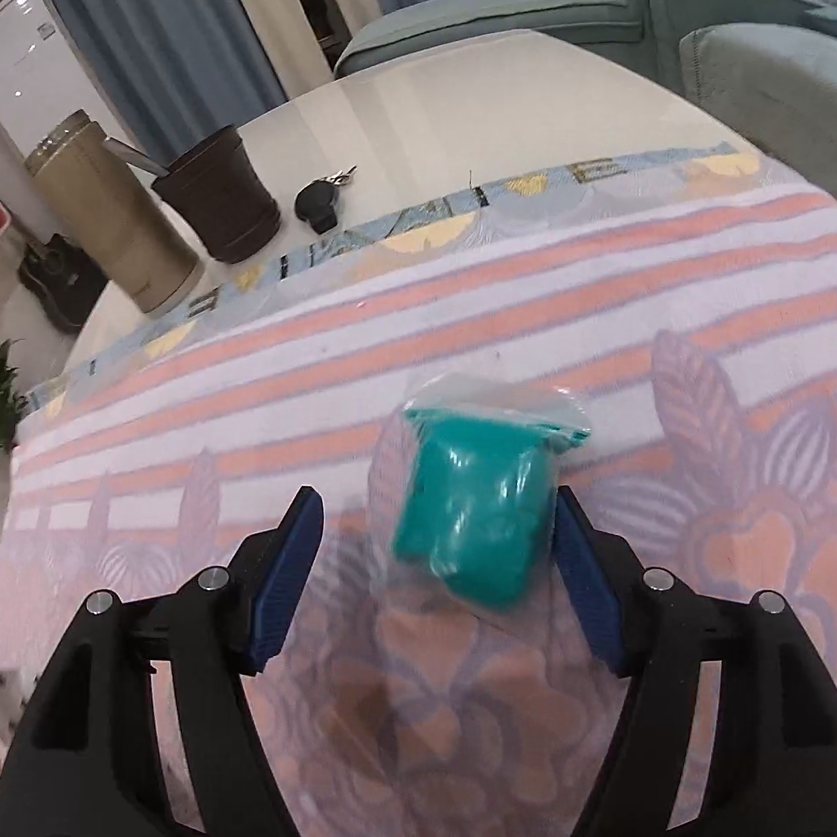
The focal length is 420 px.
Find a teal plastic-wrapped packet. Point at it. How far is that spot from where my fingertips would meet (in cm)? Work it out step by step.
Where the fingertips would meet: at (441, 510), depth ≈ 12.9 cm
Teal plastic-wrapped packet: at (480, 504), depth ≈ 10.0 cm
Forward = object depth − fingertip depth = 10.0 − 12.9 = -2.9 cm
Right of the fingertips ≈ 0.9 cm
Down from the fingertips ≈ -0.9 cm
Straight-line distance = √(forward² + right² + down²) = √((-2.9)² + 0.9² + (-0.9)²) = 3.2 cm
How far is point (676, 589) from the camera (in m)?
0.07
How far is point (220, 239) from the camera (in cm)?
26.6
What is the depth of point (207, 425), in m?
0.19
